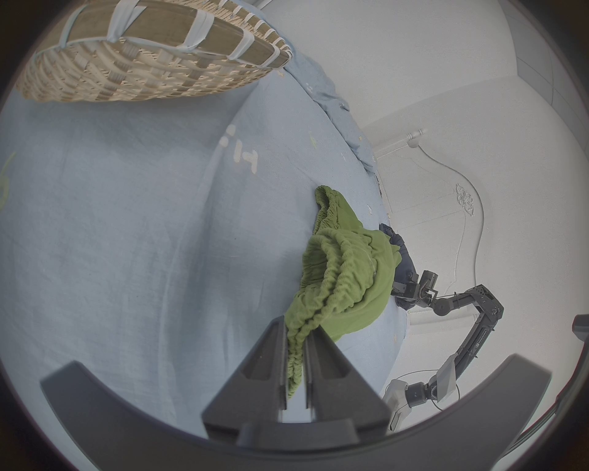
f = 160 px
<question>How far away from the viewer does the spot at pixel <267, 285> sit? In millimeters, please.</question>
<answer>121 mm</answer>
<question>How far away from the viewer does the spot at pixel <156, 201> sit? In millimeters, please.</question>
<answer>72 mm</answer>
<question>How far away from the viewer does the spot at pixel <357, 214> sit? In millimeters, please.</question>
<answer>385 mm</answer>
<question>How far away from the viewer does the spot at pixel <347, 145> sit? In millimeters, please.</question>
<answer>637 mm</answer>
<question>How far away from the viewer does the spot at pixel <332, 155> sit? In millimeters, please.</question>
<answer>370 mm</answer>
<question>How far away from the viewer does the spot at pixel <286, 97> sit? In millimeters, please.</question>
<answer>265 mm</answer>
